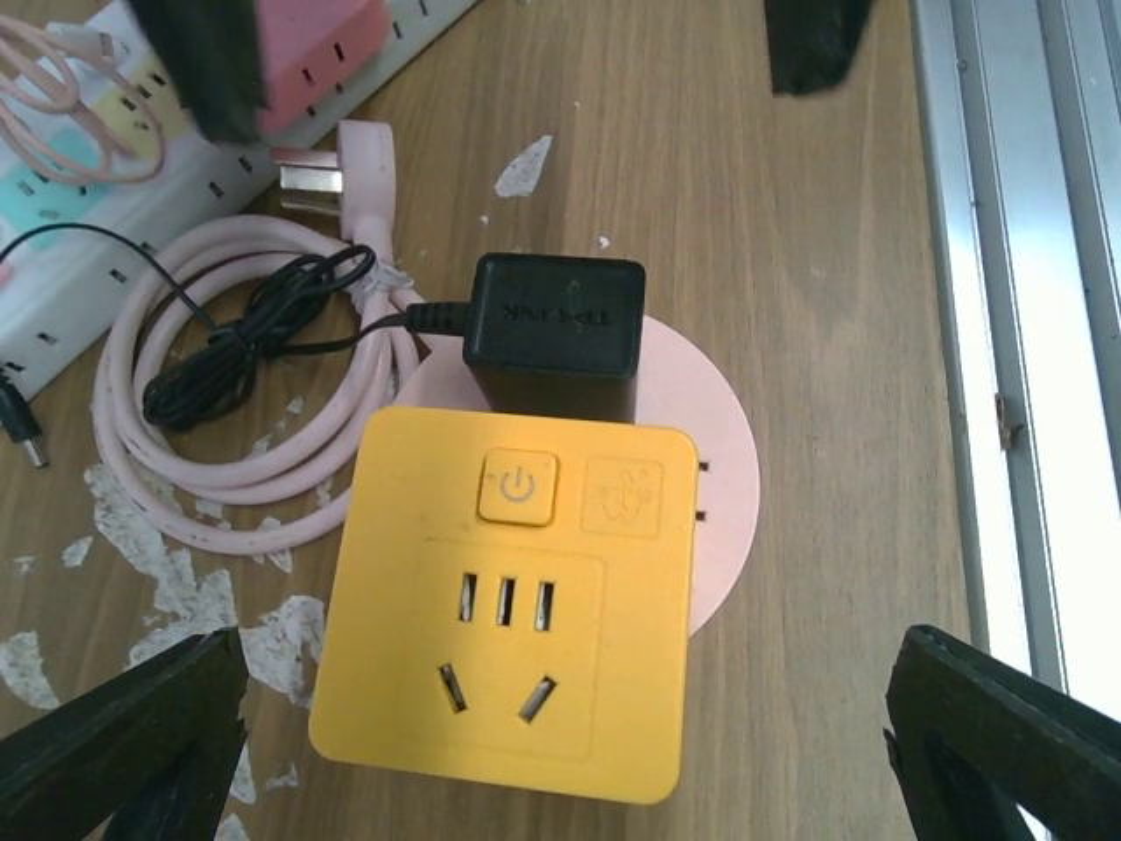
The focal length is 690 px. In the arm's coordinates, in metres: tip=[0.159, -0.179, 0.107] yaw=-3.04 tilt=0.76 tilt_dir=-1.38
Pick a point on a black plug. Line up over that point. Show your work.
Black plug: at (28, 433)
Going straight down, the gripper lands at: (570, 671)
Gap right in the image ≈ -0.181 m
Gap up in the image ≈ 0.071 m
Image right, in the arm's axes = (cos(yaw), sin(yaw)) = (cos(-3.04), sin(-3.04)) = (-0.995, -0.101)
Image up, in the arm's axes = (-sin(yaw), cos(yaw)) = (0.101, -0.995)
Move = gap right × image right + gap up × image up = -0.181 × (-0.995, -0.101) + 0.071 × (0.101, -0.995) = (0.187, -0.052) m
Target = tip + move = (0.159, -0.179) + (0.187, -0.052) = (0.346, -0.231) m
Length of the move = √(0.187² + (-0.052)²) = 0.194 m
Lined up to begin with (within 0.02 m)? 0.194 ≥ 0.02, so no
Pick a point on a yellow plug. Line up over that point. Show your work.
Yellow plug: at (508, 626)
Going straight down, the gripper lands at: (570, 671)
Gap right in the image ≈ -0.009 m
Gap up in the image ≈ 0.007 m
Image right, in the arm's axes = (cos(yaw), sin(yaw)) = (cos(-3.04), sin(-3.04)) = (-0.995, -0.101)
Image up, in the arm's axes = (-sin(yaw), cos(yaw)) = (0.101, -0.995)
Move = gap right × image right + gap up × image up = -0.009 × (-0.995, -0.101) + 0.007 × (0.101, -0.995) = (0.010, -0.006) m
Target = tip + move = (0.159, -0.179) + (0.010, -0.006) = (0.169, -0.185) m
Length of the move = √(0.010² + (-0.006)²) = 0.012 m
Lined up to begin with (within 0.02 m)? 0.012 < 0.02, so yes
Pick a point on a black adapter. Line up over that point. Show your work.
Black adapter: at (554, 325)
Going straight down, the gripper lands at: (570, 671)
Gap right in the image ≈ -0.003 m
Gap up in the image ≈ 0.065 m
Image right, in the arm's axes = (cos(yaw), sin(yaw)) = (cos(-3.04), sin(-3.04)) = (-0.995, -0.101)
Image up, in the arm's axes = (-sin(yaw), cos(yaw)) = (0.101, -0.995)
Move = gap right × image right + gap up × image up = -0.003 × (-0.995, -0.101) + 0.065 × (0.101, -0.995) = (0.010, -0.064) m
Target = tip + move = (0.159, -0.179) + (0.010, -0.064) = (0.169, -0.243) m
Length of the move = √(0.010² + (-0.064)²) = 0.065 m
Lined up to begin with (within 0.02 m)? 0.065 ≥ 0.02, so no
